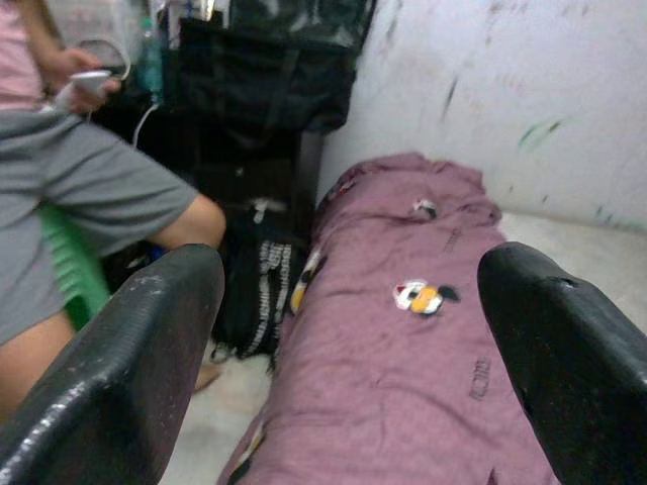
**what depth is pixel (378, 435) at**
About 20.8 inches

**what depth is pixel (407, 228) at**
About 42.6 inches

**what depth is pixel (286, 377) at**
About 25.7 inches

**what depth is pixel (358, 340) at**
About 27.4 inches

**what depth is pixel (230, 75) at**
About 38.9 inches

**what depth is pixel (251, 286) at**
About 46.8 inches

